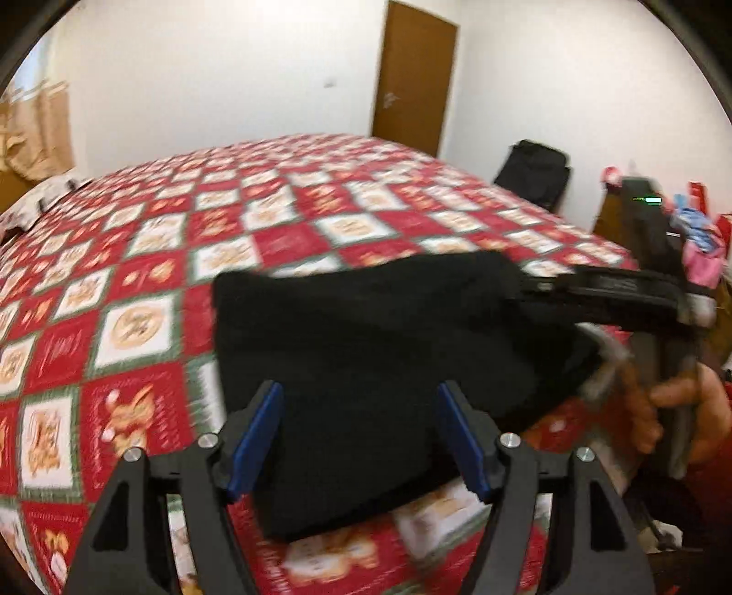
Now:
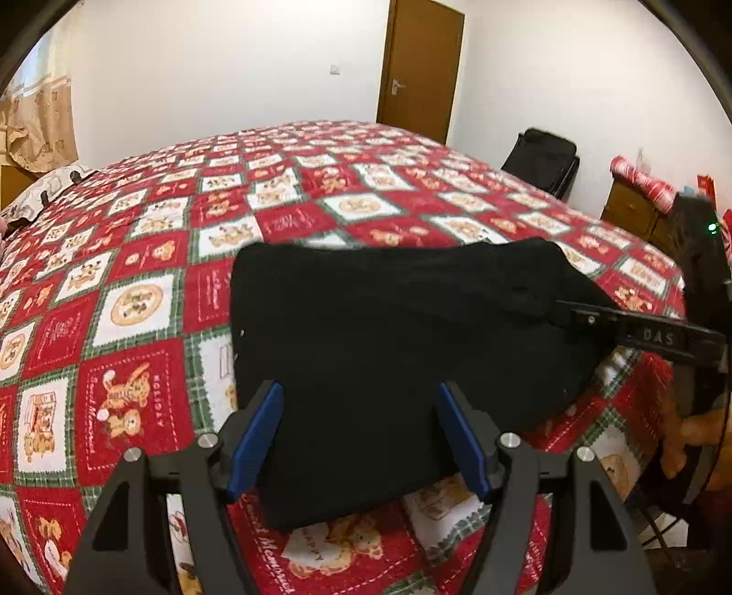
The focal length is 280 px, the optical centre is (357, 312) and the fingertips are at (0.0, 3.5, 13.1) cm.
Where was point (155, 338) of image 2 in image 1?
[156, 360]
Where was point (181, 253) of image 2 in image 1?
[179, 274]
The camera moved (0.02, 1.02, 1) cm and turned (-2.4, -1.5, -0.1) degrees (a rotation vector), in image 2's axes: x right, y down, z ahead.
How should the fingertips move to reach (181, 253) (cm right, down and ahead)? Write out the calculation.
Same point in image 1: (179, 274)
Lens distortion: too large to triangulate
Depth ≈ 24.6 cm
Right of the camera ≈ -18.4 cm
Down from the camera ≈ -6.1 cm
From the fingertips = (right, down, depth) − fingertips = (-18.4, -6.1, 24.6) − (0.0, 3.5, 13.1) = (-18.4, -9.6, 11.5) cm
Is that point where the fingertips would close? no
